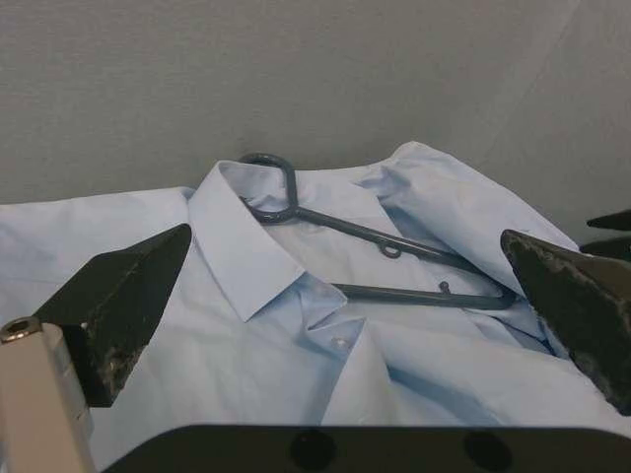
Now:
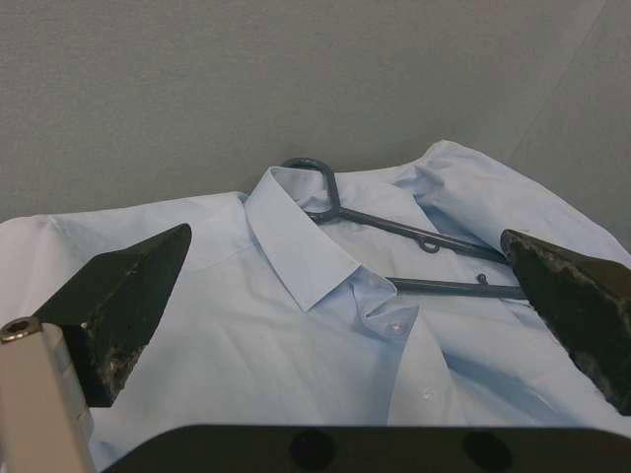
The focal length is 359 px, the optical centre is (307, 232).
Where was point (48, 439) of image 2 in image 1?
on the gripper
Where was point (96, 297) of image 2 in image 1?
on the gripper
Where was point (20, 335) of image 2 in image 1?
on the gripper
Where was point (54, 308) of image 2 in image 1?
on the gripper
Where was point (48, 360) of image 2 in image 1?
on the gripper
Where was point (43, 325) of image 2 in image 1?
on the gripper
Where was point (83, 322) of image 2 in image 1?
on the gripper
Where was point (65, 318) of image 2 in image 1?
on the gripper
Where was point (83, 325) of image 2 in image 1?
on the gripper
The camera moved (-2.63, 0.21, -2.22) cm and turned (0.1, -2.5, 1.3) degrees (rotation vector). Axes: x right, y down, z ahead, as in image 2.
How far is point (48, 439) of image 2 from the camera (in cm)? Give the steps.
Same point in image 1: it moves with the camera, so can't triangulate
Estimated depth ~ 7.3 cm
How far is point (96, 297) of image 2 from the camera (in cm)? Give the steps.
Same point in image 1: it moves with the camera, so can't triangulate
Estimated depth ~ 10.6 cm
